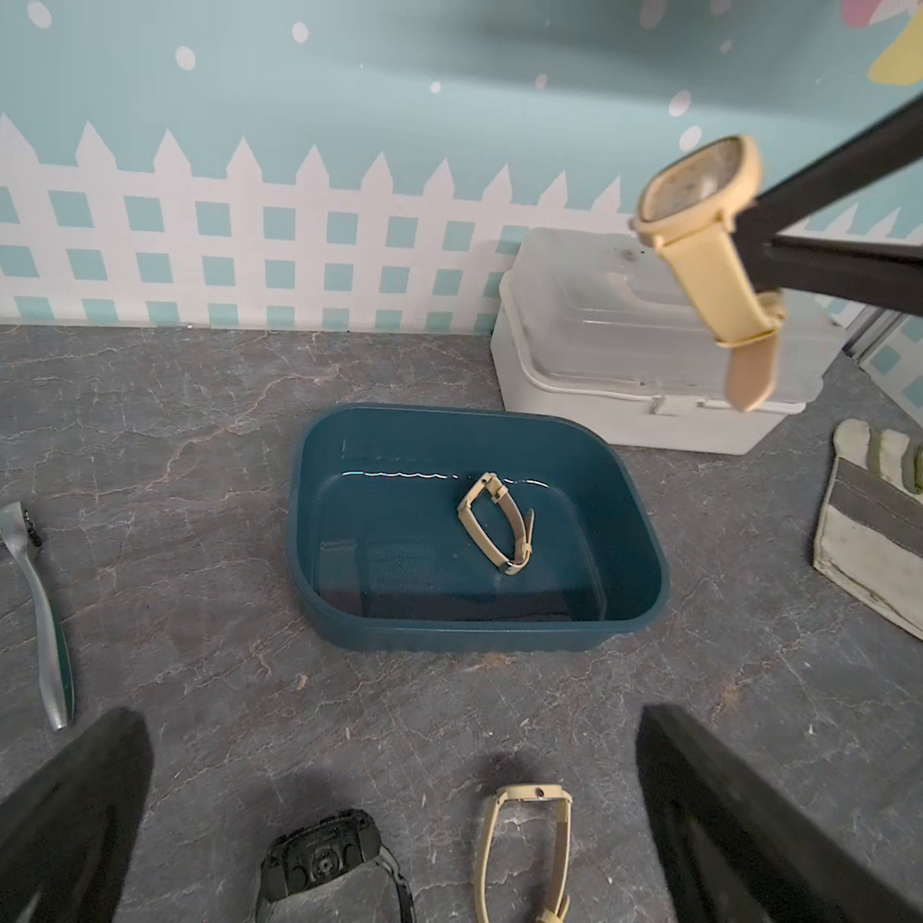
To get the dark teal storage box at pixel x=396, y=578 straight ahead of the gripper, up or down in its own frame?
down
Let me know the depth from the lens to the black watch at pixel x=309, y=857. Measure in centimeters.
22.9
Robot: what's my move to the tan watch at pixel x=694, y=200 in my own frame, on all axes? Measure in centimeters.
9.1 right, then 8.0 up, then 10.5 forward
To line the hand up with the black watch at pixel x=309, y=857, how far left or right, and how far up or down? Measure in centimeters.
3.4 left, then 16.8 down
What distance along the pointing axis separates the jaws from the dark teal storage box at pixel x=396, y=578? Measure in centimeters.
22.9
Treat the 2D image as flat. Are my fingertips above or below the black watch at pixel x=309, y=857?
above
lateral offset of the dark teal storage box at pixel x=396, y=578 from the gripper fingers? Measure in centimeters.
0.8 right
